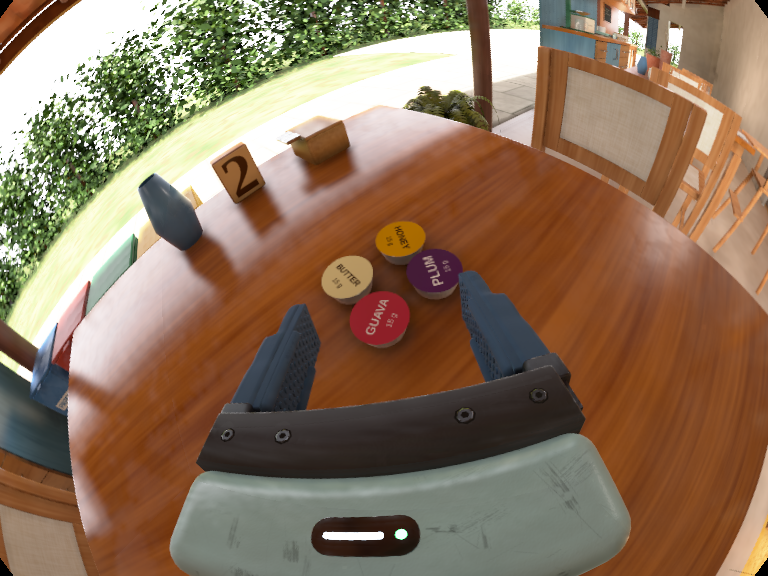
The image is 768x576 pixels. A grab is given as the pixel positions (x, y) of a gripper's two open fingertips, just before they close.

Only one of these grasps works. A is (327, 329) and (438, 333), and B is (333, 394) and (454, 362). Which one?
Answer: A

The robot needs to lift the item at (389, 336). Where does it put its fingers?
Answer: [[332, 339], [434, 313]]

